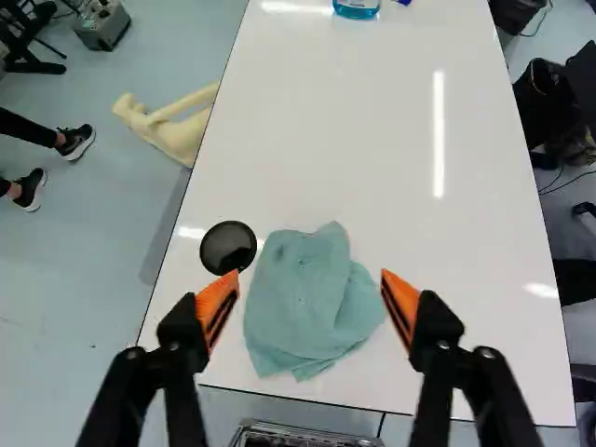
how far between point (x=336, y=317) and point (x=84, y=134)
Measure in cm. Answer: The 3D distance between point (x=336, y=317) and point (x=84, y=134) comes to 186.6 centimeters.
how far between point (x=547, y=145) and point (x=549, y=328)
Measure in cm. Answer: The 3D distance between point (x=547, y=145) and point (x=549, y=328) comes to 160.3 centimeters.
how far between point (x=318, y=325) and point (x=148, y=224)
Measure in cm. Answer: The 3D distance between point (x=318, y=325) and point (x=148, y=224) comes to 128.4 centimeters.
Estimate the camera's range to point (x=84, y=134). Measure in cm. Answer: In camera coordinates, point (x=84, y=134) has a depth of 130.7 centimeters.
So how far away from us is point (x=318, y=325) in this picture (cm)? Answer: The distance from the camera to point (x=318, y=325) is 24.1 centimeters.
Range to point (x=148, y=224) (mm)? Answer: Measured from the camera, point (x=148, y=224) is 1184 millimeters away.
